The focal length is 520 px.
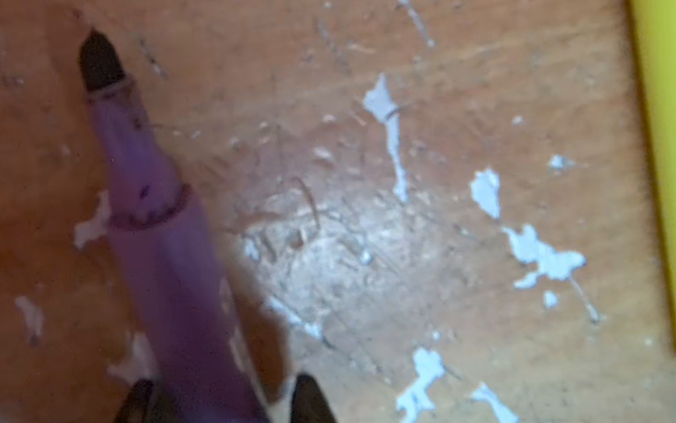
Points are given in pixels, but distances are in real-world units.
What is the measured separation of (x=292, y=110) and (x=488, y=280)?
54mm

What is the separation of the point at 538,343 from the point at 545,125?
4.5 centimetres

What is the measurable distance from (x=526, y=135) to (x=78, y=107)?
8.3 cm

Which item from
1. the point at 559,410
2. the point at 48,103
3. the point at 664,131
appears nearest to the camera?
the point at 48,103

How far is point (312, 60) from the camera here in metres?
0.088

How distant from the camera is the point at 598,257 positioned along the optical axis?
0.129 m

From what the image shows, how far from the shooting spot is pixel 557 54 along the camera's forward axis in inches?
4.22

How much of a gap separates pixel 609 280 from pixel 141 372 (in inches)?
3.89

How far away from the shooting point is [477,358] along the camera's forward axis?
0.126 metres

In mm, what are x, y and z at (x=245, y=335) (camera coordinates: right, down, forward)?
(-18, 21, 102)

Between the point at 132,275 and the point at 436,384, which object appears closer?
the point at 132,275

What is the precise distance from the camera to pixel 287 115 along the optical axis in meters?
0.090

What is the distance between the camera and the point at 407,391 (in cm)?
12.2

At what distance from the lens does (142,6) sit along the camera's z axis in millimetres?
74

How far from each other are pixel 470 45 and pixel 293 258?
48mm

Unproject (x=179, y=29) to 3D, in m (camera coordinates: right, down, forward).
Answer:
(-0.025, -0.027, 0.078)

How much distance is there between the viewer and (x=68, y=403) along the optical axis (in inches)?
3.67

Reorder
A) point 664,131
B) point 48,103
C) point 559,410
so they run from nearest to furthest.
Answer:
1. point 48,103
2. point 664,131
3. point 559,410

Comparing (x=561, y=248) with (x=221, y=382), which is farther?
(x=561, y=248)

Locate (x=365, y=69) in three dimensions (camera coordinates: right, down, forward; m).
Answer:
(0.004, -0.024, 0.093)

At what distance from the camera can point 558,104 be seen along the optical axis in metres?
0.111

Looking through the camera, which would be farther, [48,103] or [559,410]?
[559,410]
